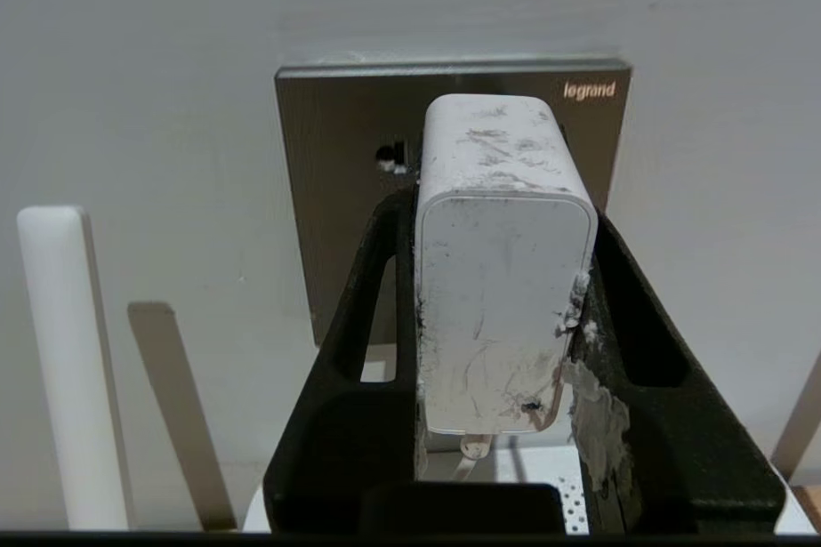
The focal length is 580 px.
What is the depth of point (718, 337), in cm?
21.0
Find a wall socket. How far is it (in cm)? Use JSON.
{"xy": [330, 174], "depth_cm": 15.6}
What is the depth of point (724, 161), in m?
0.172
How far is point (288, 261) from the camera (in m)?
0.179
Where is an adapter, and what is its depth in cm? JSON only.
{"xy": [502, 262], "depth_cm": 10.7}
